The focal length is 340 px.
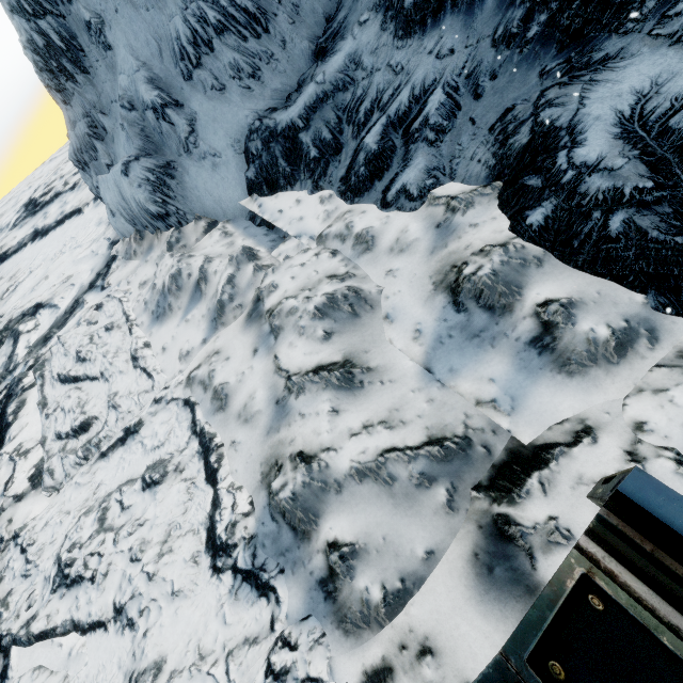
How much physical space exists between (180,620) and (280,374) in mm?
4691

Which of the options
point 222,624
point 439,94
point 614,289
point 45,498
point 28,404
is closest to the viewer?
point 614,289

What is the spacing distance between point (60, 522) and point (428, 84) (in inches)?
539

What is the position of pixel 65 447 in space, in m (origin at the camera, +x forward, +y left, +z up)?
(9.65, 7.79, -3.00)

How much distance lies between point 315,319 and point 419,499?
4.06 m

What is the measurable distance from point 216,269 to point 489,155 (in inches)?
300

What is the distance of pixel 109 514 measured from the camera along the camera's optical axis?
25.6 ft

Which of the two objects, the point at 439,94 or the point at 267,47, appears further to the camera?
the point at 267,47

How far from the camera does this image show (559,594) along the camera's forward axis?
5.82ft

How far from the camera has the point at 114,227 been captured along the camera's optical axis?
14.3 m

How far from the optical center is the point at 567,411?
5023mm

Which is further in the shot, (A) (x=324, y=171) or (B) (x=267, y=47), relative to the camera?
(B) (x=267, y=47)

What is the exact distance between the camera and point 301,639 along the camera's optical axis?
5.10 meters

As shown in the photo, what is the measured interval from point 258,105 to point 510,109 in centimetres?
869

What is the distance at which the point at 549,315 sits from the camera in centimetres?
534

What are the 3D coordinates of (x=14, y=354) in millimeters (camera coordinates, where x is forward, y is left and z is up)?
(13875, 13290, -542)

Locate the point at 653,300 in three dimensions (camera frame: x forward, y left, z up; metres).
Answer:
(5.14, -4.70, 0.62)

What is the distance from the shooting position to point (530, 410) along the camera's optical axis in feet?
17.2

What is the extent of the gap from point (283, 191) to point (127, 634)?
11431 mm

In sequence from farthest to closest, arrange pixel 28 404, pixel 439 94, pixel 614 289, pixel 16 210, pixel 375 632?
pixel 16 210
pixel 28 404
pixel 439 94
pixel 614 289
pixel 375 632

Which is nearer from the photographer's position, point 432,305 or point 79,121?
point 432,305

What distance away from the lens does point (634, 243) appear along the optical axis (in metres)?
4.97

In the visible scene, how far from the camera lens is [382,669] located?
14.9 feet
